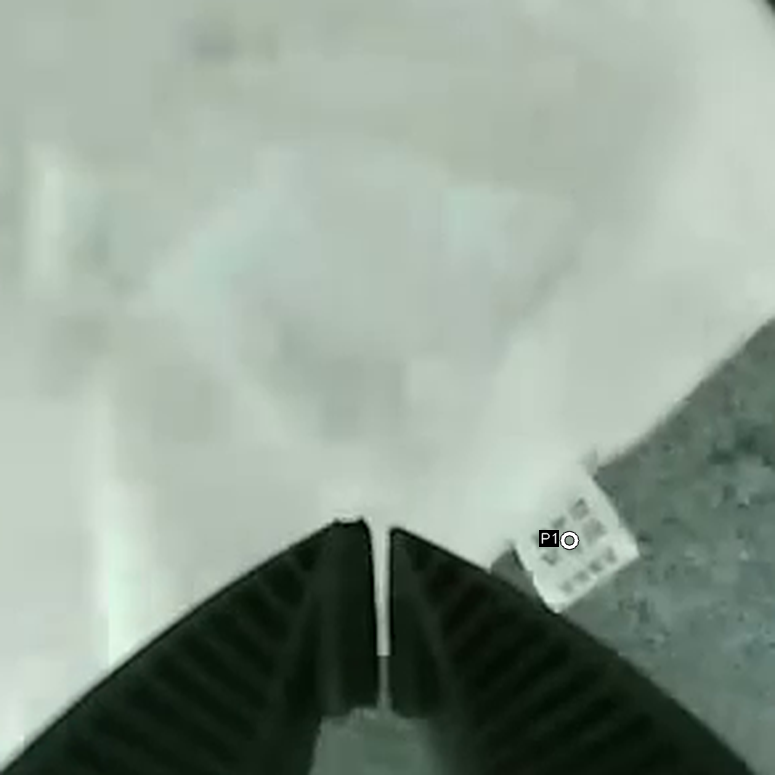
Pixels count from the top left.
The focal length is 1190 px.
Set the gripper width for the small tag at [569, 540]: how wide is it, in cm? It measures about 1.6cm.
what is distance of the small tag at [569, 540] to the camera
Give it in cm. Roughly 17.7cm from the viewpoint.
